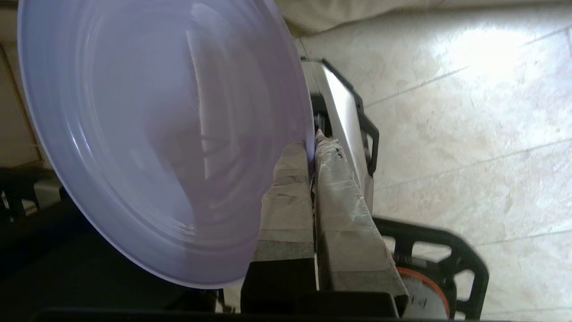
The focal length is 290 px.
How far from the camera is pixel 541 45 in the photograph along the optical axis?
2.715 feet

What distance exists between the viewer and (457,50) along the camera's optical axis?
897 millimetres

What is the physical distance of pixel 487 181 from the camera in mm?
1017

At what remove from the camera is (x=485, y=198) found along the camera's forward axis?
104.1 centimetres

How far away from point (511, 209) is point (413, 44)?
0.690 metres

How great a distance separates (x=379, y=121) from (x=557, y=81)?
1.702 ft

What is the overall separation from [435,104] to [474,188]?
13.59 inches

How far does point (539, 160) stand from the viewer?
939mm

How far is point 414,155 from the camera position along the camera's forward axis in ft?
3.493

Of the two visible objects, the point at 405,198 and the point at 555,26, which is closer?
the point at 555,26

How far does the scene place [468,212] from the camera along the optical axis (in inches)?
42.47

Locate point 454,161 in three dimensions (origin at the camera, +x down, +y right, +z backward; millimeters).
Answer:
(-6, 600, -1027)

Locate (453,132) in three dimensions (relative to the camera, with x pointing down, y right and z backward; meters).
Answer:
(-0.108, 0.574, -0.991)

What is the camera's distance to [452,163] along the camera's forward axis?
1.031m

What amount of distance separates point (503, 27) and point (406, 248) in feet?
2.936

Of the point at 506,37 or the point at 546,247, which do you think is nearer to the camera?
the point at 506,37

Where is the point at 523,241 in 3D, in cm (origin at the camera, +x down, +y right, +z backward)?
(29.1, 87.6, -105.7)

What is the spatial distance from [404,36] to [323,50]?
0.270 metres

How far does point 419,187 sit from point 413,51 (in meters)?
0.500

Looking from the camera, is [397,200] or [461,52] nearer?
[461,52]

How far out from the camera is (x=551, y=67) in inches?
33.02
